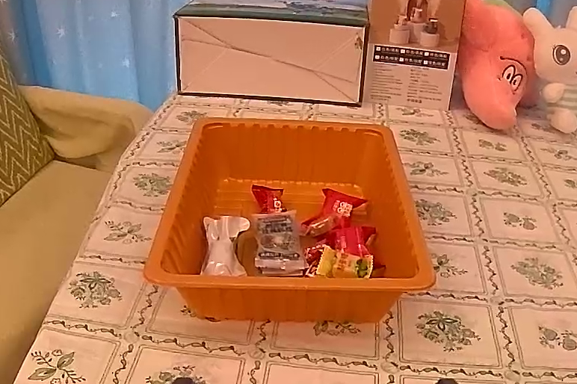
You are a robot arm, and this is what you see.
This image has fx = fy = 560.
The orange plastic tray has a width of 21.5 cm.
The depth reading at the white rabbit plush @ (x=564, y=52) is 72.7 cm.
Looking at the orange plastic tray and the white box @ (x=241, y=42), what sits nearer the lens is the orange plastic tray.
